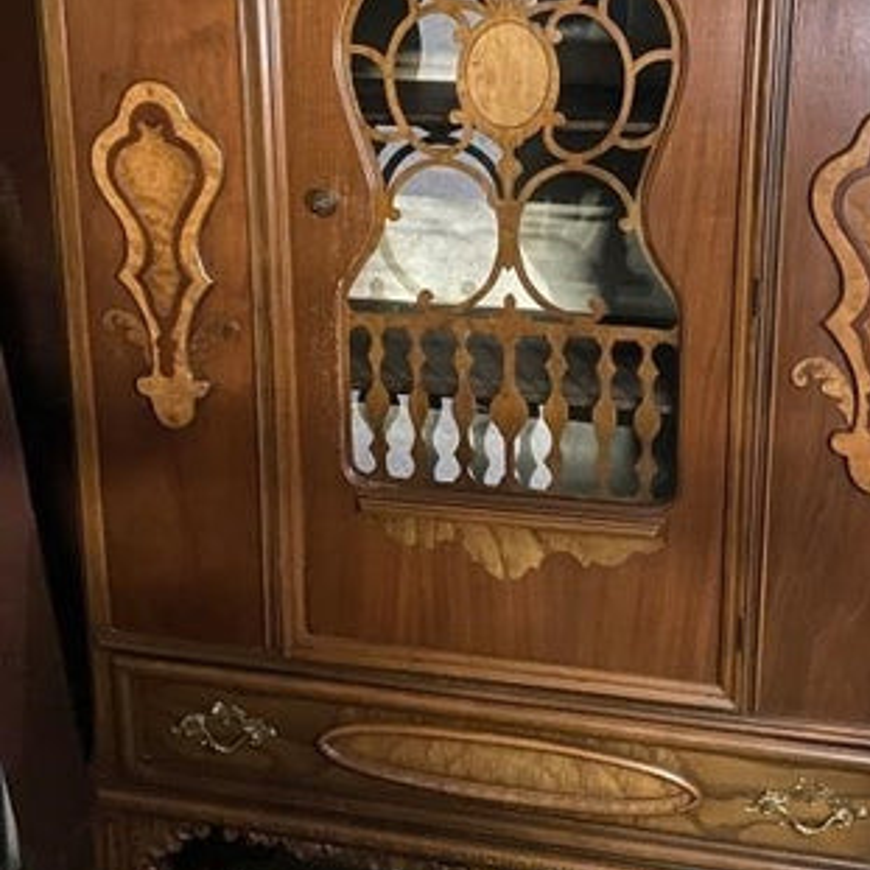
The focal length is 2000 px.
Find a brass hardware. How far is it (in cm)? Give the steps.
Position in the image: (807, 809)
Endpoints: (751, 801), (865, 815)
Size in pixels = sqrt((865 - 751)^2 + (815 - 801)^2) = 115 px
Physical size ≈ 11.9 cm
Depth = focal length * physical size / size in pixels = 2000 * 11.9 / 115 = 207.0 cm
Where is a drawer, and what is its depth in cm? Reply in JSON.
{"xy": [510, 767], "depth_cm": 213.5}
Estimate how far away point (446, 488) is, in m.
2.076
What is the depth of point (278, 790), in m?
2.213
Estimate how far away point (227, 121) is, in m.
2.021
